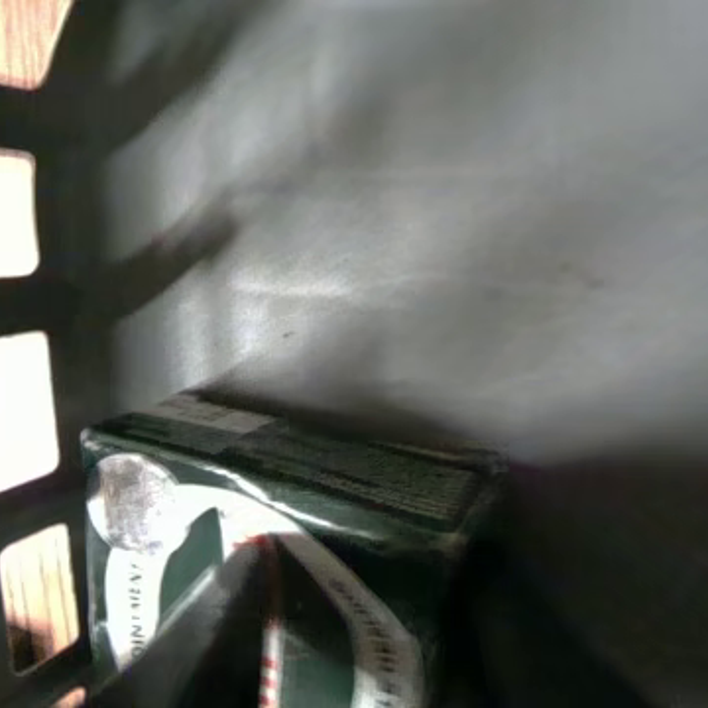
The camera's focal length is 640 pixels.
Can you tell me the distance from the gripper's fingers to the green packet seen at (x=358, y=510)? Roughly 1.8 cm.
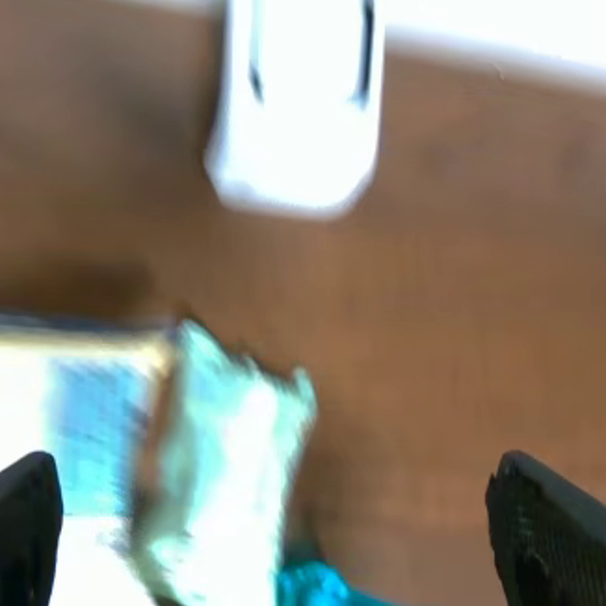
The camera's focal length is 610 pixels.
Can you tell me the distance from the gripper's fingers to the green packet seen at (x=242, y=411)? Roughly 22.2 cm.
